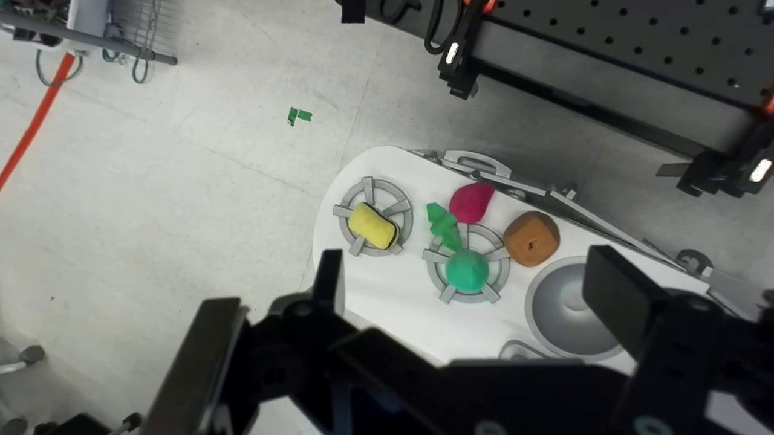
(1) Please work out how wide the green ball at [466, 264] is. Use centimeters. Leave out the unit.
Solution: 6.8
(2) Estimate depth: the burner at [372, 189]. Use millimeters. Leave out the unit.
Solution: 787
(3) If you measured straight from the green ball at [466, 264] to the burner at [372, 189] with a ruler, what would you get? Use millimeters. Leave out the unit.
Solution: 218
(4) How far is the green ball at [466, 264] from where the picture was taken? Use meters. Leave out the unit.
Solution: 0.688
